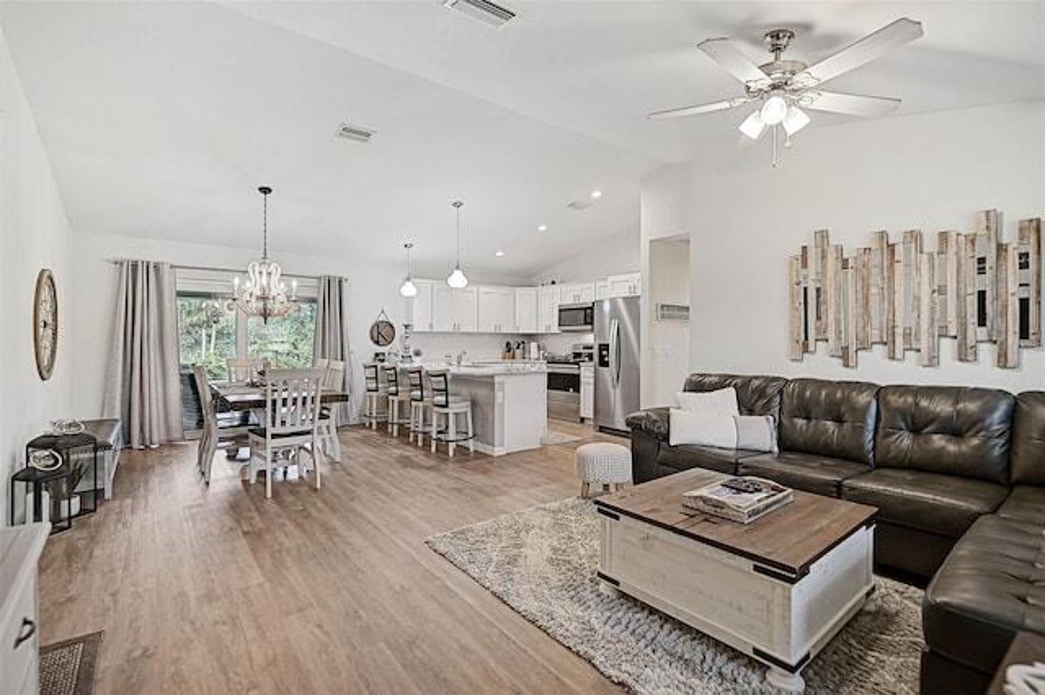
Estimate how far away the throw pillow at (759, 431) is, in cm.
351.6
